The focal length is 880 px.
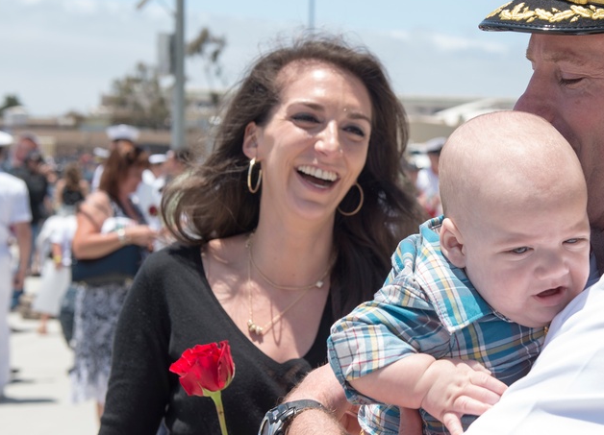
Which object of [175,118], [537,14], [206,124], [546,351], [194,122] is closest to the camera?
[546,351]

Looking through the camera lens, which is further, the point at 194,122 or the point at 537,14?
the point at 194,122

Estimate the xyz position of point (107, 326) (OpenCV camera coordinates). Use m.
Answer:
(-1.28, 0.71, 5.94)

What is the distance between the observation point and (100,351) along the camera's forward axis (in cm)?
594

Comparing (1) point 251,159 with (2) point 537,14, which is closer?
(2) point 537,14

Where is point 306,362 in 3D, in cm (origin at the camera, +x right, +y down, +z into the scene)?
(1, 44, 268)

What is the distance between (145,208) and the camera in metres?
7.15

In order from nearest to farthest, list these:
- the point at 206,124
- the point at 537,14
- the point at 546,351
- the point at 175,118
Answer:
the point at 546,351 → the point at 537,14 → the point at 206,124 → the point at 175,118

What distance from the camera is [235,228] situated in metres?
3.12

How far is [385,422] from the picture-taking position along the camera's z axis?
179 centimetres

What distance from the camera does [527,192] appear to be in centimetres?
147

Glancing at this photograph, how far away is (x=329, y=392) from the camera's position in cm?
199

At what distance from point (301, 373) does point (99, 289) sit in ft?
12.1

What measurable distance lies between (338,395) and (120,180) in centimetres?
480

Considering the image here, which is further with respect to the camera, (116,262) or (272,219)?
(116,262)

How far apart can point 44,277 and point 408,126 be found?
6.65m

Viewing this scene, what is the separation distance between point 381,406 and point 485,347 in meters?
0.30

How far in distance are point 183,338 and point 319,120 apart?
0.82 metres

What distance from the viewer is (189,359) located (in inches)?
82.0

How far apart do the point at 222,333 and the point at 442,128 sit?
37207 mm

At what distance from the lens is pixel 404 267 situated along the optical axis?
1767 mm

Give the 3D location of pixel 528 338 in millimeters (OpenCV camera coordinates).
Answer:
(418, 224, 1613)

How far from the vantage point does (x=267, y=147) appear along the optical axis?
296cm
